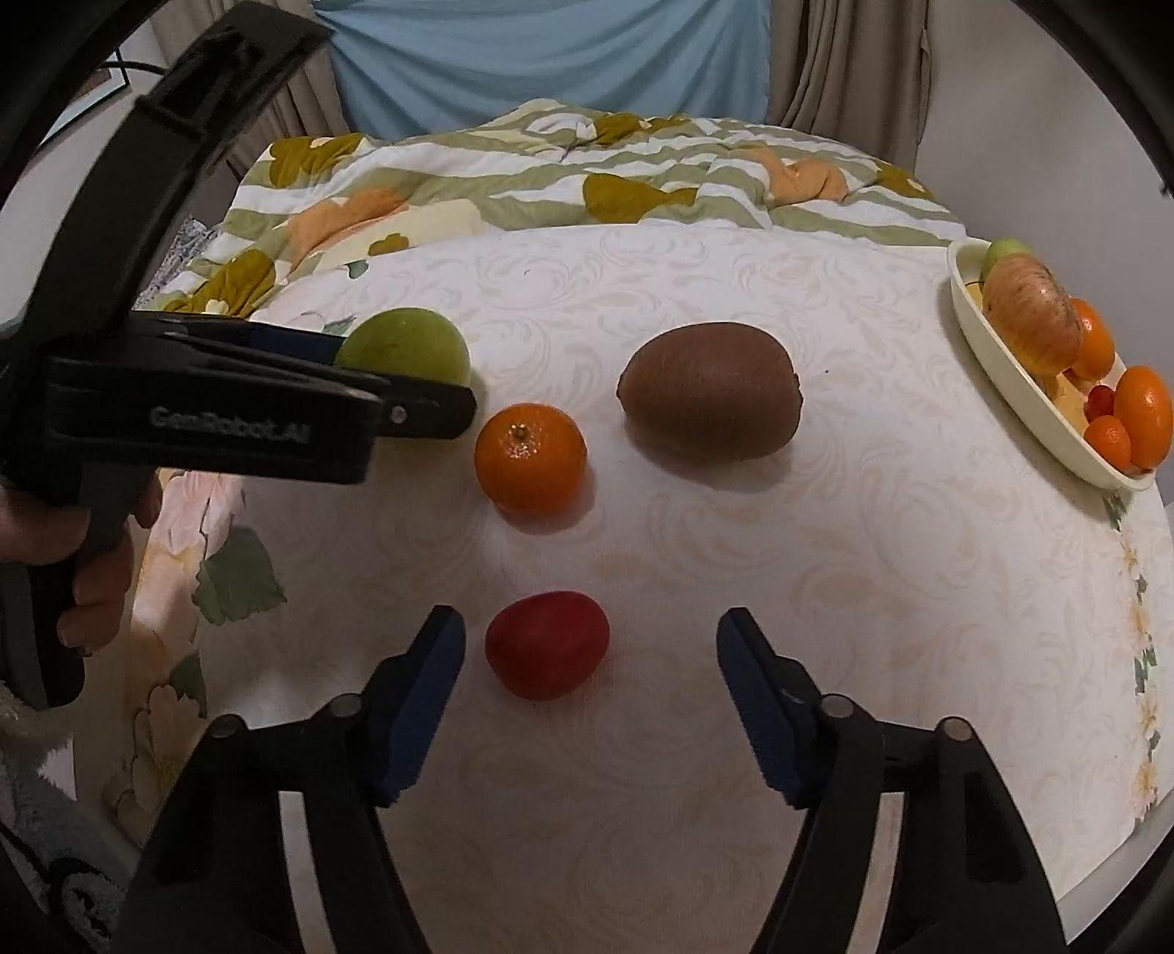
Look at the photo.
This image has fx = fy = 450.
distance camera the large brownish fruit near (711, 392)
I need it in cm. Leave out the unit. 13.3
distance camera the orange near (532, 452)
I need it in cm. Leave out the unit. 13.6
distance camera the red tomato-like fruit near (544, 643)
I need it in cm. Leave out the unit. 11.4
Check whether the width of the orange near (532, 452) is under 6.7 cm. Yes.
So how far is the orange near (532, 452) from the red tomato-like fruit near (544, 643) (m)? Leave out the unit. 0.057
